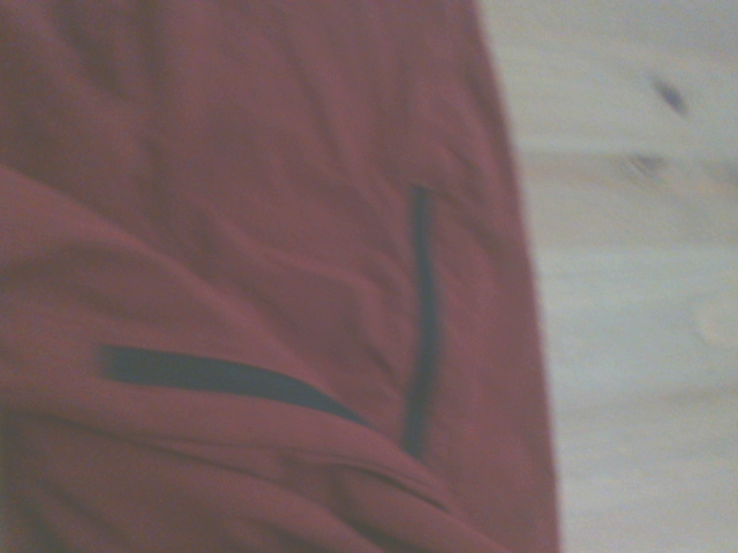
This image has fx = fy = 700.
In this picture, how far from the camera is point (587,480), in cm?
Approximately 29.1cm.

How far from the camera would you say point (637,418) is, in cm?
I'd say 31.0cm.

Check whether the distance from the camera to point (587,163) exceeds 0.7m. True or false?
False.

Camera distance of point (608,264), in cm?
32.6cm from the camera.

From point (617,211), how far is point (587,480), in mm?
The distance is about 129mm.

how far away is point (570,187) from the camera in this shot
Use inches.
Estimated at 13.0in.

